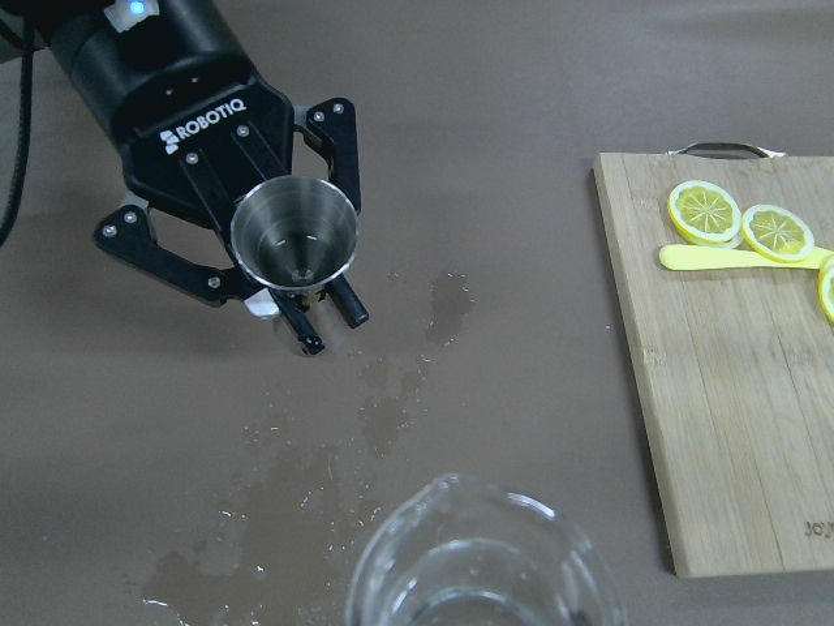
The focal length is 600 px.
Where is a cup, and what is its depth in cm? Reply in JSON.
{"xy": [473, 553], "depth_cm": 37.6}
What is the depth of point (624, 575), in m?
0.383
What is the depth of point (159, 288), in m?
0.441
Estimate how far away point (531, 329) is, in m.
0.452
